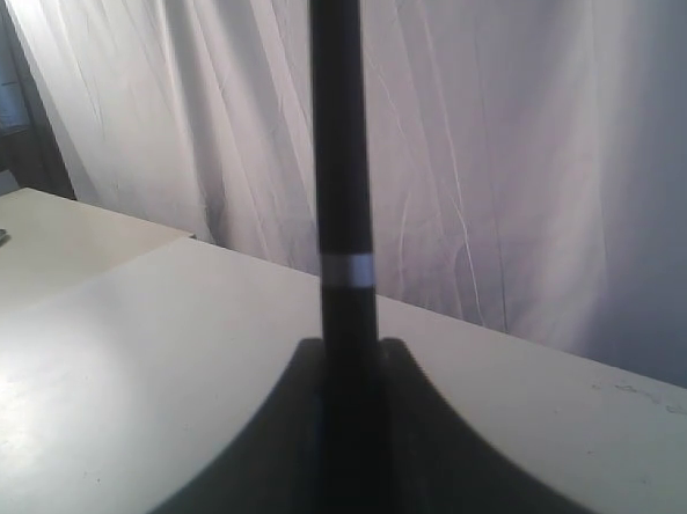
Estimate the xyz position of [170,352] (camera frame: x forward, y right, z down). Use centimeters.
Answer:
(84.1, -25.2, 13.9)

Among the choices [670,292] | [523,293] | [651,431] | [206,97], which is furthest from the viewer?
[206,97]

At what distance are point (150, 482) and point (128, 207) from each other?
1.398m

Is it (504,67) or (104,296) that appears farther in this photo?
(104,296)

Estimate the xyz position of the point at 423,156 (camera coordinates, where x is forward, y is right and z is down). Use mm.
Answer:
(822, 116, -145)

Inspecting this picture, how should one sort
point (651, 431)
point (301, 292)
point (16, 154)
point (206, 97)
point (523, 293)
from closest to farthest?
point (651, 431), point (523, 293), point (301, 292), point (206, 97), point (16, 154)

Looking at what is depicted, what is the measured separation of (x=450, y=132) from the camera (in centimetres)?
76.6

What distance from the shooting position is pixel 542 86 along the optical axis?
2.103 feet

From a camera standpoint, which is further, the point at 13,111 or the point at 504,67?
the point at 13,111

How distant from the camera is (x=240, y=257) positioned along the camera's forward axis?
44.34 inches

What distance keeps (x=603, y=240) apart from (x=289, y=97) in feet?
1.920

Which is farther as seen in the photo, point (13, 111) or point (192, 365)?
point (13, 111)

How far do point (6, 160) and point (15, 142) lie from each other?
12.3cm

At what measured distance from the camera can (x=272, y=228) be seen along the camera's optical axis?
122.9cm

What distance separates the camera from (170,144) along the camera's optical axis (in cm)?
143.4

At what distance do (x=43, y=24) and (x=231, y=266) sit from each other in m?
1.243

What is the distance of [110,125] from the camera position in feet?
5.545

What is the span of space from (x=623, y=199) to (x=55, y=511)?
2.232 ft

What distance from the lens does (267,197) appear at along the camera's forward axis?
47.18 inches

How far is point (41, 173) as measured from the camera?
8.211ft

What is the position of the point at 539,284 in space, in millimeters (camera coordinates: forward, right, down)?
(761, 259, 36)

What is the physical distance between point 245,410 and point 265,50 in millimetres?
631

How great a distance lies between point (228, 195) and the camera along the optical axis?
1.320 meters
